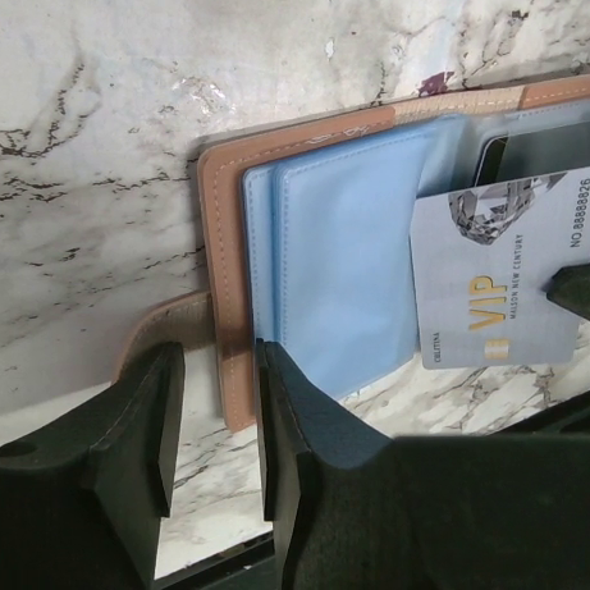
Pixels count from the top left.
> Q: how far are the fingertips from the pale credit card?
approximately 3.7 inches
